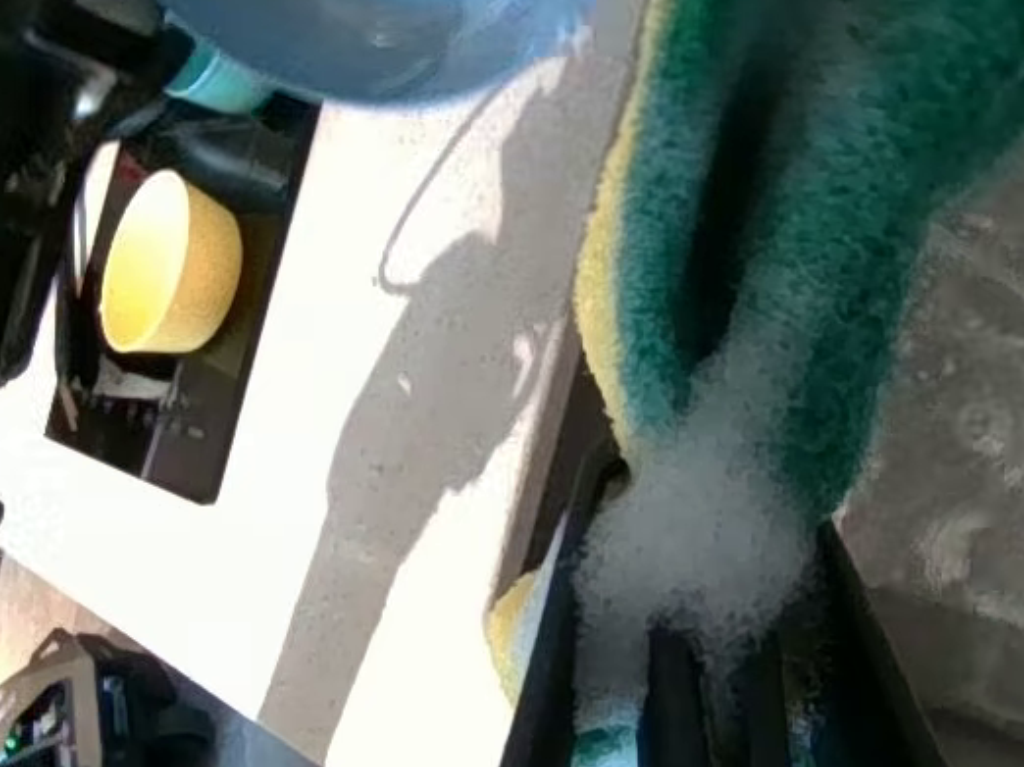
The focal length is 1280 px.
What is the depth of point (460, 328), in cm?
66.0
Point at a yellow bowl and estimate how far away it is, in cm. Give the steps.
Location: (177, 240)
Edge pixels: (158, 354), (185, 181)
Size in the image = √((185 − 158)² + (354 − 181)²) = 175 px
True size ≈ 11.3 cm
Distance from the camera = focal length × true size / size in the image = 1280 × 11.3 / 175 = 82.7 cm
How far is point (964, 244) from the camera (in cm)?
68.1
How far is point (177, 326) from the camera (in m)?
0.821
